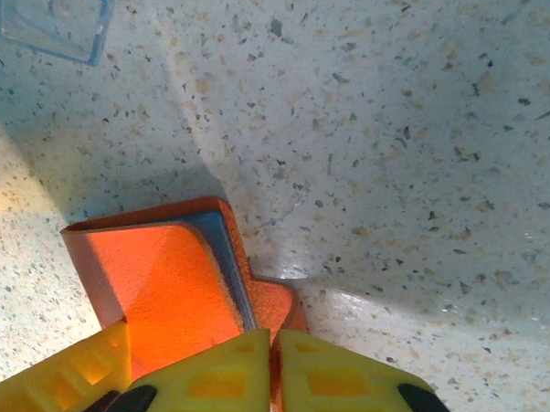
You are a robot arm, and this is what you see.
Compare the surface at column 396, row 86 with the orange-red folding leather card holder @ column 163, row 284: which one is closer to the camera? surface at column 396, row 86
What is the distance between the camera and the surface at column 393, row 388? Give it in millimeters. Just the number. 61
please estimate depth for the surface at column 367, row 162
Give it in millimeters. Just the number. 93
